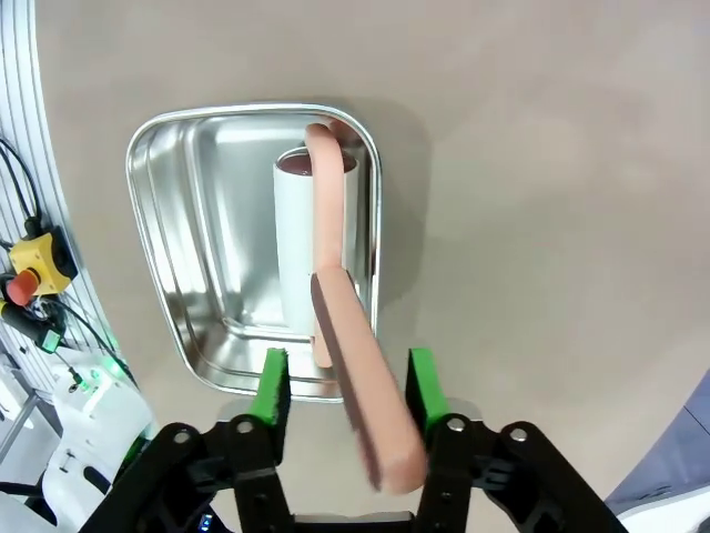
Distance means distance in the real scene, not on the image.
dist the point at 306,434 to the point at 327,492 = 129 millimetres
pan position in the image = 168,222
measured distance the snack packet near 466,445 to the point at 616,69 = no snack packet in this image
